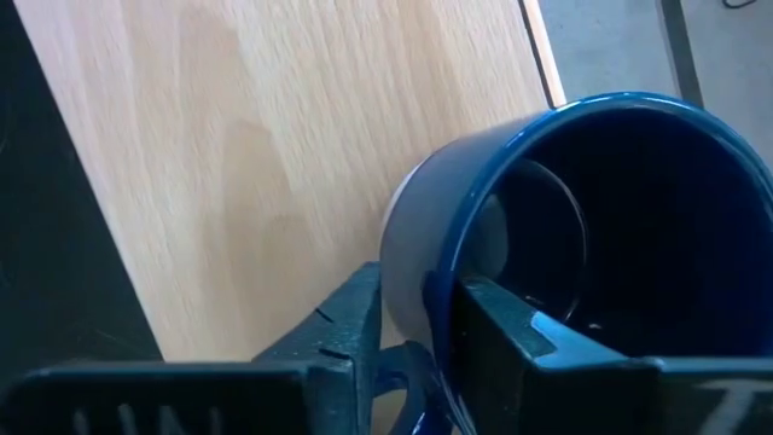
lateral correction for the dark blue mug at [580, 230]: Right.
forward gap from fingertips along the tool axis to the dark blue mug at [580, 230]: 5.2 centimetres.
